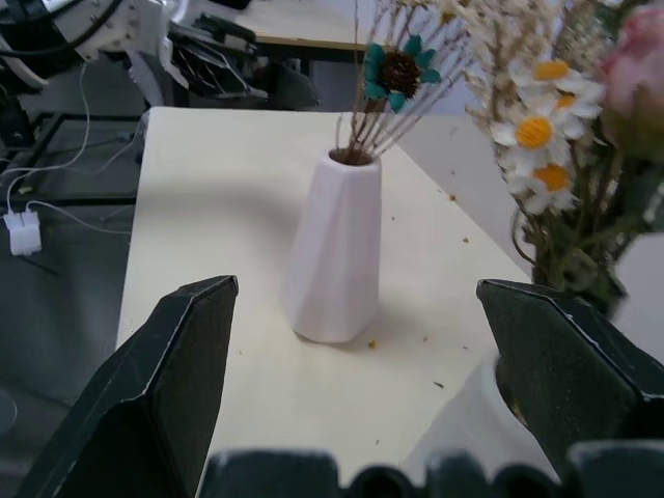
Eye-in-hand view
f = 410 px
Estimate the camera's range to the wider vase at x=330, y=289. (Unit: centimetres) Answer in JSON.
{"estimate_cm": 29.4}
Is the breadth of the wider vase at x=330, y=289 smaller than 4 cm? Answer in JSON.
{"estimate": false}
